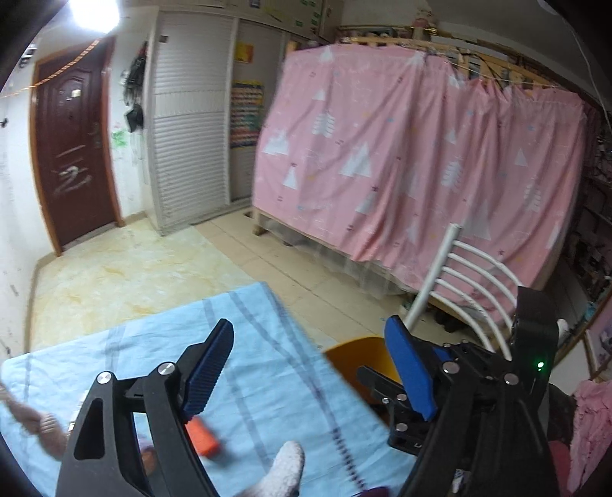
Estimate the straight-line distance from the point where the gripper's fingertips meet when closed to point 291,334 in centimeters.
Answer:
17.8

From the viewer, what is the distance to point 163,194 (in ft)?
5.363

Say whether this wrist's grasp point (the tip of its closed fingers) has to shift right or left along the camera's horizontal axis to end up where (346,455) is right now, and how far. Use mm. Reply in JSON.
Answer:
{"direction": "right", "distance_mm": 39}

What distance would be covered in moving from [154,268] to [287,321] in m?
1.569

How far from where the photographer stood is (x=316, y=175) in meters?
1.384

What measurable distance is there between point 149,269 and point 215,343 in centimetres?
173.4

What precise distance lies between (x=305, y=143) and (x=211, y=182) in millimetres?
1046

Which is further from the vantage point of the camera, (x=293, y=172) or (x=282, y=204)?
(x=282, y=204)

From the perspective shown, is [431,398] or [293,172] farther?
[293,172]

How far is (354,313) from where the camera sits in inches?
52.61

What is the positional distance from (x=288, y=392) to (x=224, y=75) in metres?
2.208

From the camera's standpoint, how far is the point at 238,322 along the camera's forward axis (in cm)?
30.0

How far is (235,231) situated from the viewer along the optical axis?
6.435ft

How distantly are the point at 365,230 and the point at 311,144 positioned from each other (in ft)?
2.091

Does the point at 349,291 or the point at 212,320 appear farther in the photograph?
the point at 349,291

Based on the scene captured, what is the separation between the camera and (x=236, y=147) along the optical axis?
1.994 meters

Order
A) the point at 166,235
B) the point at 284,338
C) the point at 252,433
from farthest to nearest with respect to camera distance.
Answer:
the point at 166,235, the point at 284,338, the point at 252,433

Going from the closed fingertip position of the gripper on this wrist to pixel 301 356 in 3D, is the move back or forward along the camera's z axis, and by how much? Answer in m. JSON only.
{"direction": "forward", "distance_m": 0.139}

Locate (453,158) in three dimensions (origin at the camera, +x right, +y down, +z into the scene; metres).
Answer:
(0.737, -0.517, 0.938)

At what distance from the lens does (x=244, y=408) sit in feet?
0.678

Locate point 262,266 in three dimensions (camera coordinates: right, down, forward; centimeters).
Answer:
(-30.7, 3.8, 161.6)

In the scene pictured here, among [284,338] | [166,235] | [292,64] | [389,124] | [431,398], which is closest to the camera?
[431,398]

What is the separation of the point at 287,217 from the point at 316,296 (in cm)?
57.8

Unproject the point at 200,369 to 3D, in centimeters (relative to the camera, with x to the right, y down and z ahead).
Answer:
(-3.9, 4.0, 7.3)

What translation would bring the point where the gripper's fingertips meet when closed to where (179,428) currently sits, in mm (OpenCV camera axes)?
(-34, 10, -87)

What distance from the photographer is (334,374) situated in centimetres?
25.6

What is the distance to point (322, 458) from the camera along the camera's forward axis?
0.168 metres
